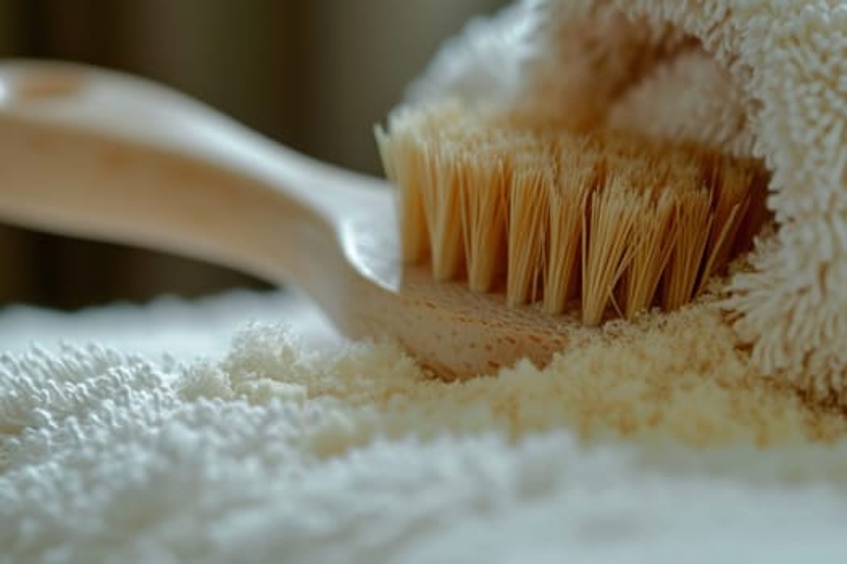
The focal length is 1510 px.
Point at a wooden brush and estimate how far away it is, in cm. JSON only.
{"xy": [567, 210], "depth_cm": 26.1}
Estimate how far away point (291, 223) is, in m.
0.335
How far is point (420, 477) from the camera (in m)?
0.219
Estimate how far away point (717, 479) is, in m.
0.222
